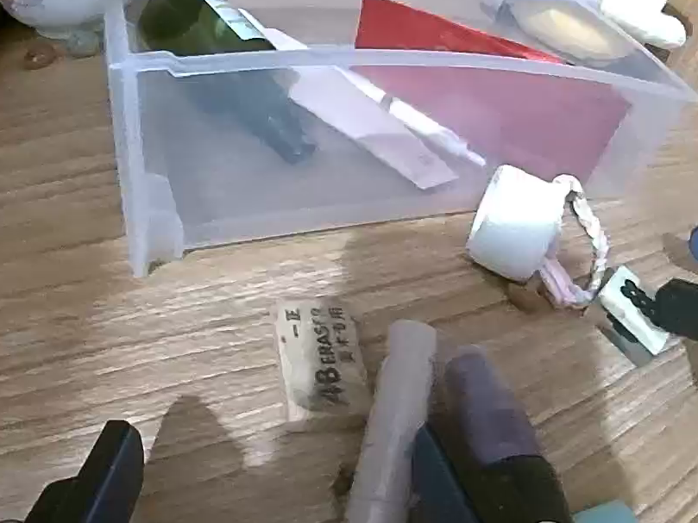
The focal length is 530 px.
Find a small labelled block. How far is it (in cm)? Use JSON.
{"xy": [315, 332], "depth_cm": 15.5}
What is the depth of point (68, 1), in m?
0.232
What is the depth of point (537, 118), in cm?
17.1
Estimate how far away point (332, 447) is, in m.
0.145
